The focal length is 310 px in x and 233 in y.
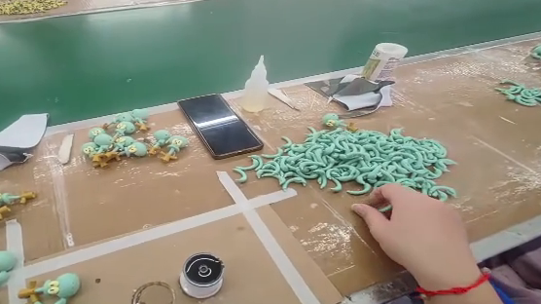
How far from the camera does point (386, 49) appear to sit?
0.58 meters

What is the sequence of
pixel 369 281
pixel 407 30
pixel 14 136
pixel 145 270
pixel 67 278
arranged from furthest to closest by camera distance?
pixel 407 30 → pixel 14 136 → pixel 369 281 → pixel 145 270 → pixel 67 278

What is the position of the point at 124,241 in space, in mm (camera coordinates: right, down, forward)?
(-154, 126, 299)

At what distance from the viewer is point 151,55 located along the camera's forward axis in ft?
4.28

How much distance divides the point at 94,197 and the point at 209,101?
270 mm

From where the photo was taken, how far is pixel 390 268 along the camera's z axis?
345 mm

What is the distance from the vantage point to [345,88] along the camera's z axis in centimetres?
56.7

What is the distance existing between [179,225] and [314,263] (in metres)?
0.15

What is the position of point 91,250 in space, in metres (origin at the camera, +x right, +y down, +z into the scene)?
(-0.184, 0.136, 0.286)

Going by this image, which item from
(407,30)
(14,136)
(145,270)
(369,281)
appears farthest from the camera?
(407,30)

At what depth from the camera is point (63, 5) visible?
0.81 m

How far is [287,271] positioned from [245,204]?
101 mm

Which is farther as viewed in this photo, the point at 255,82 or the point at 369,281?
the point at 255,82

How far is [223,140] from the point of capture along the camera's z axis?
437 mm

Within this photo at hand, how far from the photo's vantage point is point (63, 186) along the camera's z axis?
342mm

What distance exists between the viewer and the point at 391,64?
1.896 feet

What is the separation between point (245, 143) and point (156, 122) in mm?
145

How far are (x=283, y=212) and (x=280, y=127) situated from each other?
0.19 m

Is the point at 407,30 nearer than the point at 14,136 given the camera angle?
No

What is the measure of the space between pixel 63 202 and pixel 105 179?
5.9 cm

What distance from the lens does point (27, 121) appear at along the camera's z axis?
16.39 inches

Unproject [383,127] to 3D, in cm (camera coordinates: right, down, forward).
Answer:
(16.7, -5.0, 52.4)

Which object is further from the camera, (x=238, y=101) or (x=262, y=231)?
(x=238, y=101)
